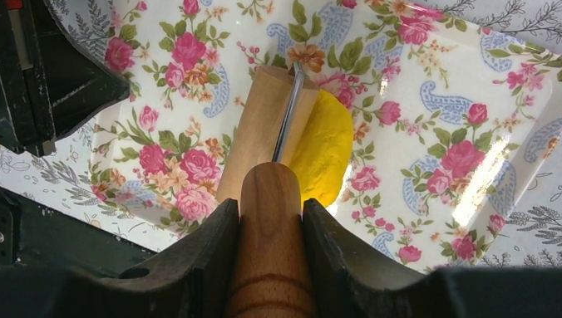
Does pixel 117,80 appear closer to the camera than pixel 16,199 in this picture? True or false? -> true
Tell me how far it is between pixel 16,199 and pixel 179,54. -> about 22.7 centimeters
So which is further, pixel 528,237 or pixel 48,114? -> pixel 528,237
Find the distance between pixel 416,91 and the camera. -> about 23.4 centimeters
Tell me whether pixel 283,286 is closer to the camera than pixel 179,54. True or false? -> true
